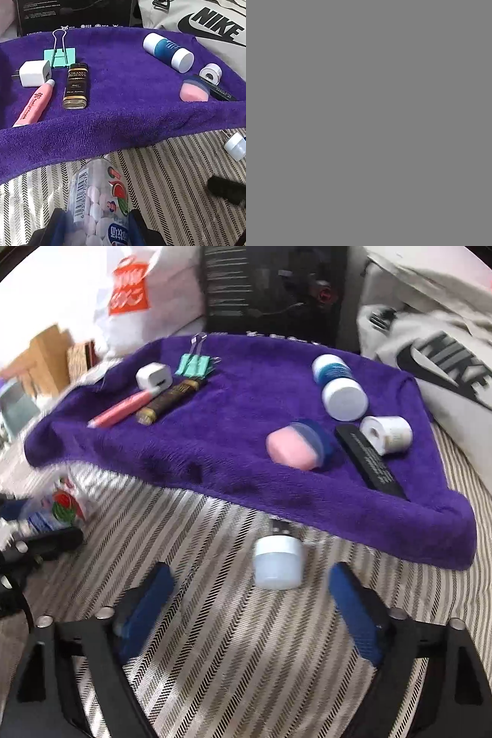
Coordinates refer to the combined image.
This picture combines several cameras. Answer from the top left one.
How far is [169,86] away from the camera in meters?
0.230

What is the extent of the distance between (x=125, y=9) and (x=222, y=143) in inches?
11.78

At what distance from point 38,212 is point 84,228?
0.049m

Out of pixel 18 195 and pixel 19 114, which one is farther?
pixel 19 114

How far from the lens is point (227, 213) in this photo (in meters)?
0.128

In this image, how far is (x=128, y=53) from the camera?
0.283 meters

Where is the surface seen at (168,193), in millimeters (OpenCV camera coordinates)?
(36, 52, 134)

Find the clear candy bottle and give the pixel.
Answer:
(96, 229)

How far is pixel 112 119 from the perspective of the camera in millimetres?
131

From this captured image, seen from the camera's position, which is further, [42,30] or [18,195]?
[42,30]

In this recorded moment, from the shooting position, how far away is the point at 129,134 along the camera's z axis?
0.143 metres

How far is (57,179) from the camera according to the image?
0.128 m

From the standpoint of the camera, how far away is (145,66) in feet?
0.850

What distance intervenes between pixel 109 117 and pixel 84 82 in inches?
3.19

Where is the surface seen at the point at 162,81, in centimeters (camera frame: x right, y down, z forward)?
(5.1, -5.4, 23.6)

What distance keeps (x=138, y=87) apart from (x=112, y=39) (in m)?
0.123

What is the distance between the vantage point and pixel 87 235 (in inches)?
3.04

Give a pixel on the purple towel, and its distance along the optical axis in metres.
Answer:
[115, 125], 0.133 metres

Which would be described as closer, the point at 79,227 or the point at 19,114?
the point at 79,227
